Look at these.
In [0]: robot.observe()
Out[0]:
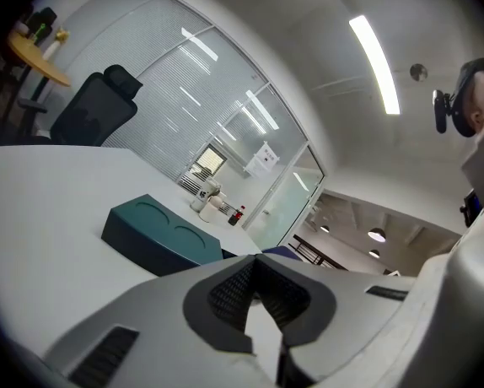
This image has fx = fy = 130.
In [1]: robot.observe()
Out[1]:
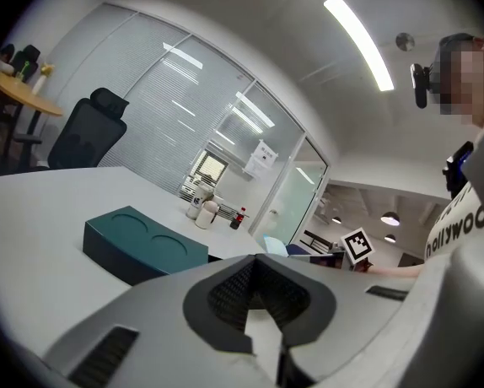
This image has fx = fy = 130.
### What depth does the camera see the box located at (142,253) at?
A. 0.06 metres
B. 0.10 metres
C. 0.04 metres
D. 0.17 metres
D

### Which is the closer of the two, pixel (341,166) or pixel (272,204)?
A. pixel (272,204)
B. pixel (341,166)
A

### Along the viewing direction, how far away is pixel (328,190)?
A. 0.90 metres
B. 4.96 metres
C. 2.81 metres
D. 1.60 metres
B

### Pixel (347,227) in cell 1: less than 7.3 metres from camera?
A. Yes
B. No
A

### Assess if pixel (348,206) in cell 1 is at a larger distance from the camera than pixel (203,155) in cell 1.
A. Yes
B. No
A

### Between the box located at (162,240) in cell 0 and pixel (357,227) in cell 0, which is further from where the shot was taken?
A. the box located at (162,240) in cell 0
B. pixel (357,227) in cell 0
B

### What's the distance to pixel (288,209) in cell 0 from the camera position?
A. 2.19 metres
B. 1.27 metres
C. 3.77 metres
A

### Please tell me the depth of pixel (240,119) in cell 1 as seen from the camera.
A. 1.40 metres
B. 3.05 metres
A

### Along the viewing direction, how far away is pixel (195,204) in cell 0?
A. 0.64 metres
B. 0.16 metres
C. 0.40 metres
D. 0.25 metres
A

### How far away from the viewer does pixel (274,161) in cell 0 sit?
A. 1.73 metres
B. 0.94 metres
A

